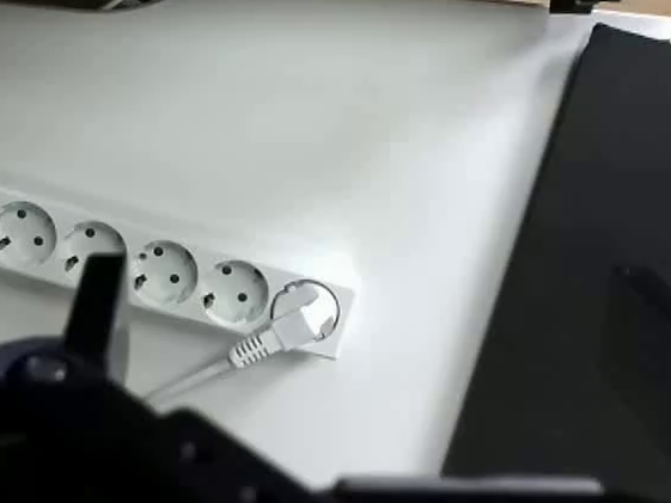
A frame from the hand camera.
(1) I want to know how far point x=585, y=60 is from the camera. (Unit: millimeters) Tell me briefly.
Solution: Looking through the camera, point x=585, y=60 is about 531 millimeters away.
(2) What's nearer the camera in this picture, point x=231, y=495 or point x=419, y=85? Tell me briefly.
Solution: Of point x=231, y=495 and point x=419, y=85, the lower depth value goes to point x=231, y=495.
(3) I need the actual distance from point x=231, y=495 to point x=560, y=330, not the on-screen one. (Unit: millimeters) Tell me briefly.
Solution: From point x=231, y=495 to point x=560, y=330 it is 507 millimeters.
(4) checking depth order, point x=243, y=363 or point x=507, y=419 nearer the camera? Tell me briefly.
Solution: Of point x=507, y=419 and point x=243, y=363, the one nearer the lens is point x=243, y=363.
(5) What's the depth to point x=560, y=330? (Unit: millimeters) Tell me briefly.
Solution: The camera is separated from point x=560, y=330 by 571 millimeters.
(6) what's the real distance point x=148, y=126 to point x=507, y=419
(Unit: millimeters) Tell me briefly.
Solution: The vector from point x=148, y=126 to point x=507, y=419 has a length of 292 millimeters.
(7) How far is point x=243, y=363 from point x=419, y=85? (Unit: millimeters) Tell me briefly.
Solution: In the real scene, point x=243, y=363 and point x=419, y=85 are separated by 196 millimeters, point to point.
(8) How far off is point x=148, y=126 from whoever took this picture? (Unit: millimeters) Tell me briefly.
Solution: Along the camera's viewing axis, point x=148, y=126 is 520 millimeters out.
